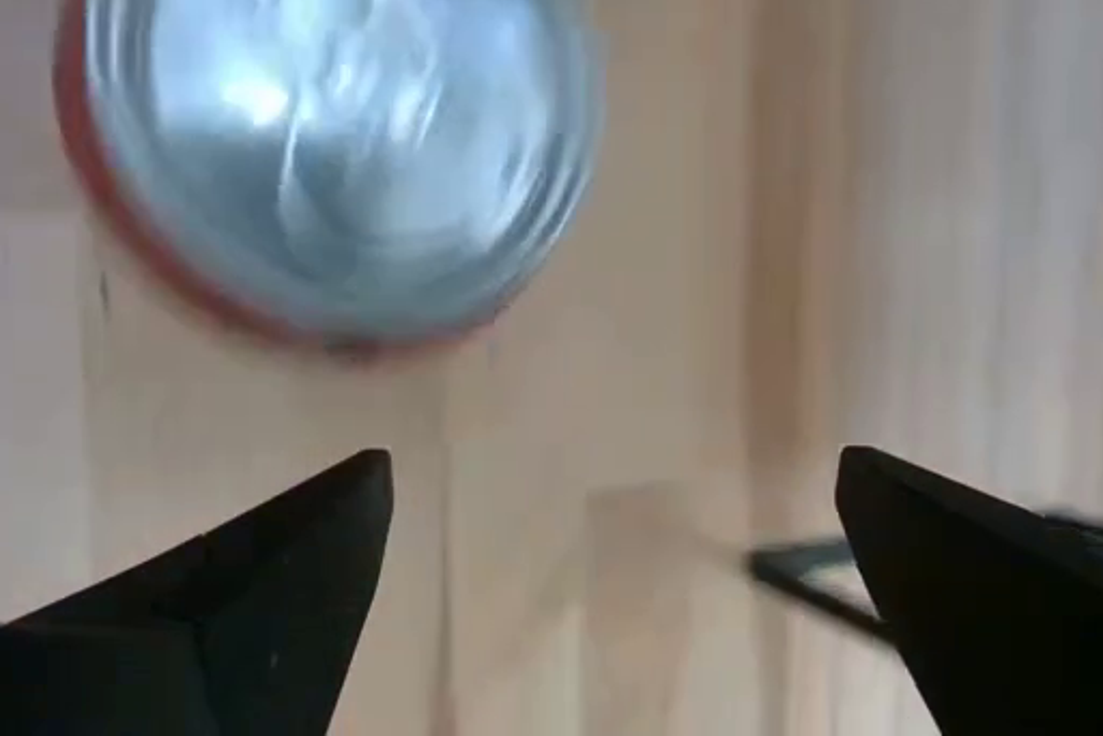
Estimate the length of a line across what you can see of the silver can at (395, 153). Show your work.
Real span: about 14.1 cm
Edge pixels: (69, 153), (592, 153)
Span in pixels = 592 - 69 = 523 px
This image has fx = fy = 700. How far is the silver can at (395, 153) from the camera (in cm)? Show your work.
Distance = focal length * real span / span in pixels = 700 * 14.1 / 523 = 18.9 cm
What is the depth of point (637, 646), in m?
0.247
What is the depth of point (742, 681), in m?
0.268
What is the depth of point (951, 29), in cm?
29.1
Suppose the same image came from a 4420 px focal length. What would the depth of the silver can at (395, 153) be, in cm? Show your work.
Distance = focal length * real span / span in pixels = 4420 * 14.1 / 523 = 119.2 cm
